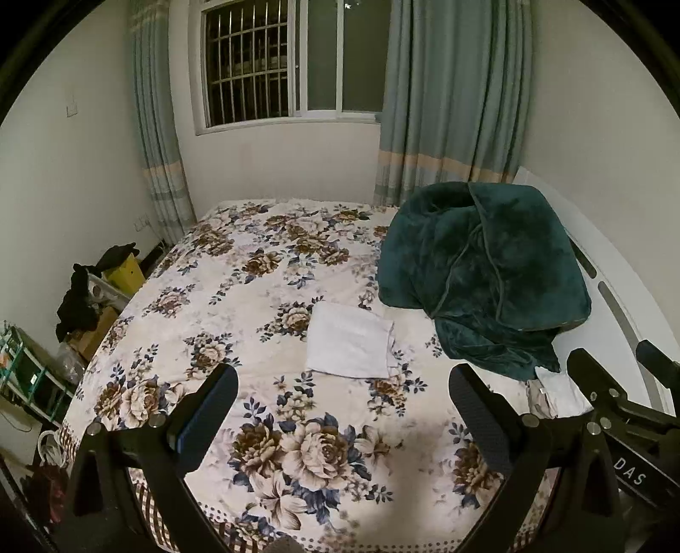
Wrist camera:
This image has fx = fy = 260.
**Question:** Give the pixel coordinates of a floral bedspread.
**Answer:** (264, 272)

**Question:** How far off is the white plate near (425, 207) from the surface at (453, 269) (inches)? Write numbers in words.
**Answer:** Not found.

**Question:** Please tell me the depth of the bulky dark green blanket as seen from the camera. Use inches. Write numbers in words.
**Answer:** Thirty-three inches.

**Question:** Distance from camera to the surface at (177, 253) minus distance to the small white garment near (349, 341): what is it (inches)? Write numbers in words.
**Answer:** Thirteen inches.

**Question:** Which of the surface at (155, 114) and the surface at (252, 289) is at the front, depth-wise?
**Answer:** The surface at (252, 289).

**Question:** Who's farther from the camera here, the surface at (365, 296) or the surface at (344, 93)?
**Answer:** The surface at (344, 93).

